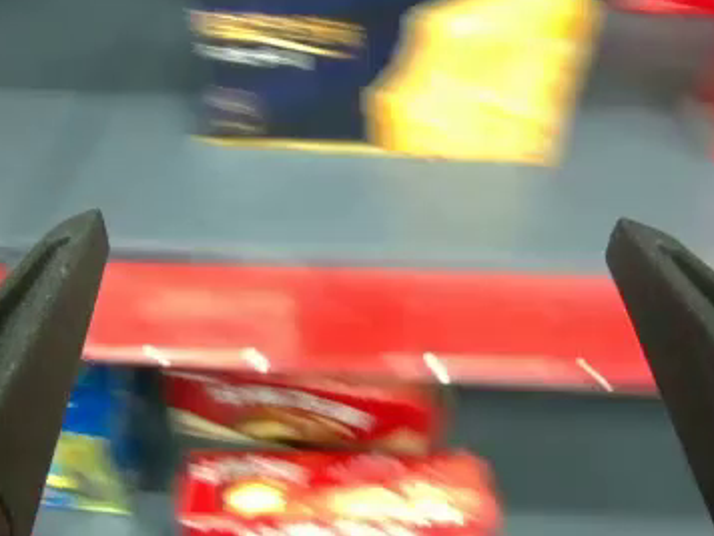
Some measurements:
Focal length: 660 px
which is deeper pixel (526, 211) or pixel (610, 416)
Reply in plain English. My answer is pixel (610, 416).
Where in the image do you see a shelf, and how far from the camera (in m)? (339, 314), 0.283m
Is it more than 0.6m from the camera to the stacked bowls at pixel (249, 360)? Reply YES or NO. The camera can't see the stacked bowls from here.
